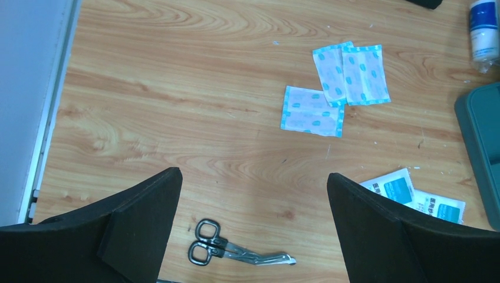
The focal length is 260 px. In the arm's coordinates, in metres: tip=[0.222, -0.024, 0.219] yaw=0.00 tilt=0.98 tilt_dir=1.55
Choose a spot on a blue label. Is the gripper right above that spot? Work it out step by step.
Blue label: at (484, 12)
Where the gripper would land: (249, 172)
Offset right in the picture ~ 0.326 m
Offset up in the picture ~ 0.232 m
Picture right, in the arm's axes = (cos(yaw), sin(yaw)) = (cos(0.00), sin(0.00)) = (1.000, 0.000)
Picture up, in the arm's axes = (-sin(yaw), cos(yaw)) = (0.000, 1.000)
Move = offset right * picture right + offset up * picture up = 0.326 * (1.000, 0.000) + 0.232 * (0.000, 1.000) = (0.326, 0.232) m
New position = tip + move = (0.222, -0.024) + (0.326, 0.232) = (0.548, 0.208) m
Length of the move = sqrt(0.326**2 + 0.232**2) = 0.400 m
Lined up (within 0.02 m)? 0.400 >= 0.02, so no
